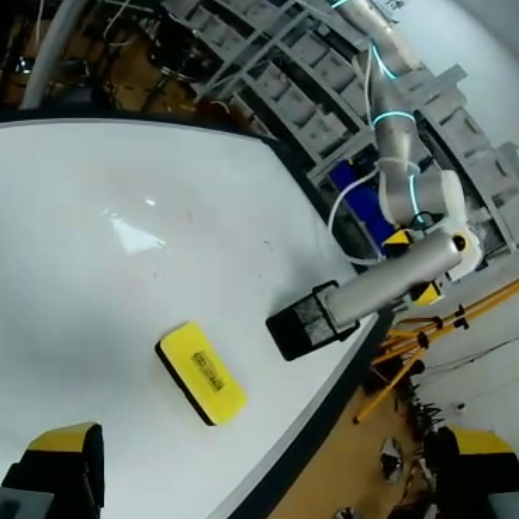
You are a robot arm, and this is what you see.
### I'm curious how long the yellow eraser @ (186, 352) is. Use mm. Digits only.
110

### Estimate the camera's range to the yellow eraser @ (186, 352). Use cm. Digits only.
29.5

